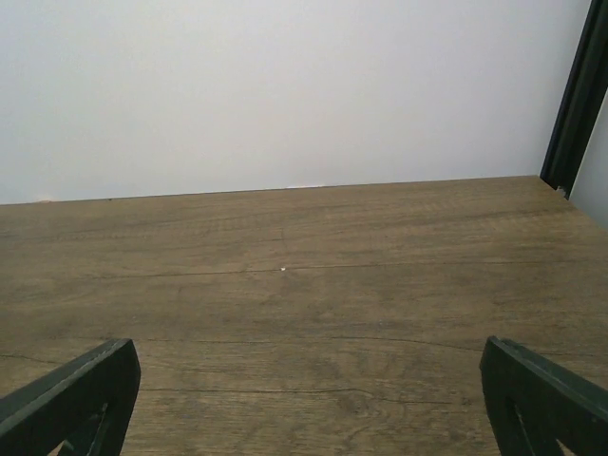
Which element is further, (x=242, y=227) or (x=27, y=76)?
(x=27, y=76)

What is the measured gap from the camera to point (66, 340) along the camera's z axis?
0.28 metres

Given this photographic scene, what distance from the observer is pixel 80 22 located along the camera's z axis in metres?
0.42

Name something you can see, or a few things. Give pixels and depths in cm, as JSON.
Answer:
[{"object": "back wall", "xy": [285, 95], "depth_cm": 45.5}]

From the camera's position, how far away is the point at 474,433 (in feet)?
0.65

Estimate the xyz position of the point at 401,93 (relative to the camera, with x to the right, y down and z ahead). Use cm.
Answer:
(12.1, -16.4, 45.0)

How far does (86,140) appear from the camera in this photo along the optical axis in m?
0.49

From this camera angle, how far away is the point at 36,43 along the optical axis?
43.0cm

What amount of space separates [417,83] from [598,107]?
0.21m

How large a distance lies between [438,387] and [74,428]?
0.20 metres

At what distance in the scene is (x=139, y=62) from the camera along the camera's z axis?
0.44 metres

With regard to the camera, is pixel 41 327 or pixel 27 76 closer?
pixel 41 327

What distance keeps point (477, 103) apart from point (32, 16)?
20.83 inches

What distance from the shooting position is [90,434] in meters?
0.08

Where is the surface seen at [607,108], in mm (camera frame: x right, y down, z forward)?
(341, -133, 410)

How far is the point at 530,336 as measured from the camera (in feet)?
0.81

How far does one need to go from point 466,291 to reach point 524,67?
1.005 feet

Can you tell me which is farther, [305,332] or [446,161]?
[446,161]
